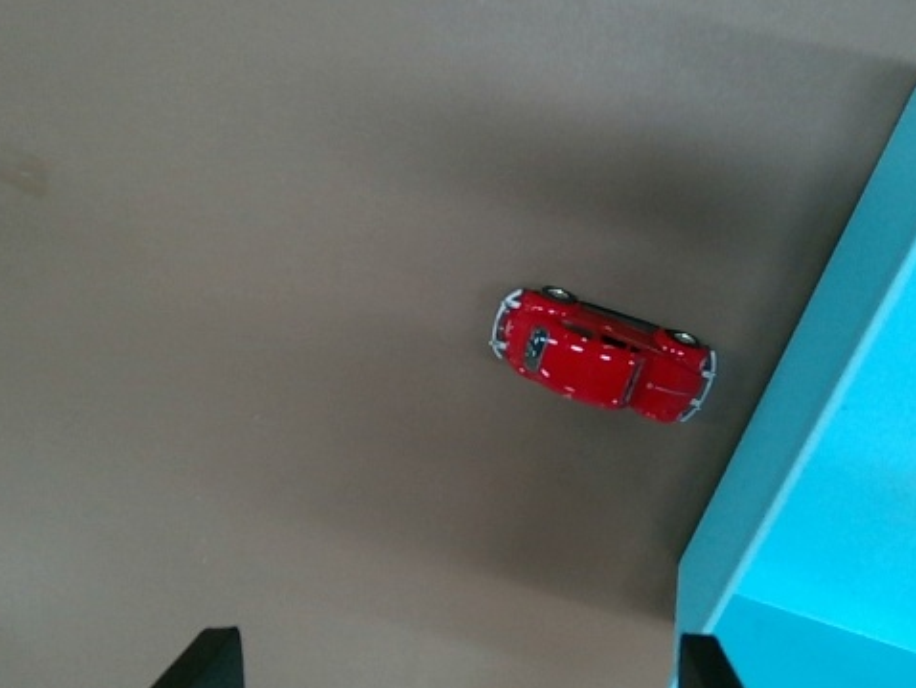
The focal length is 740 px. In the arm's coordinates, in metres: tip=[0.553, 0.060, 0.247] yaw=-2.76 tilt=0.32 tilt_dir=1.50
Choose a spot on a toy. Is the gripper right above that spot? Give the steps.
Toy: pixel (595, 355)
Where the gripper would land: (552, 329)
Error right in the picture ≈ 0.022 m
Error up in the picture ≈ -0.011 m
Picture right, in the arm's axes = (cos(yaw), sin(yaw)) = (cos(-2.76), sin(-2.76)) = (-0.928, -0.372)
Picture up, in the arm's axes = (-sin(yaw), cos(yaw)) = (0.372, -0.928)
Move = error right × picture right + error up × picture up = 0.022 × (-0.928, -0.372) + (-0.011) × (0.372, -0.928) = (-0.025, 0.002) m
Goal = tip + move = (0.553, 0.060) + (-0.025, 0.002) = (0.528, 0.062) m
Distance to move = √((-0.025)² + 0.002²) = 0.025 m
Lined up (within 0.02 m)? 0.025 ≥ 0.02, so no
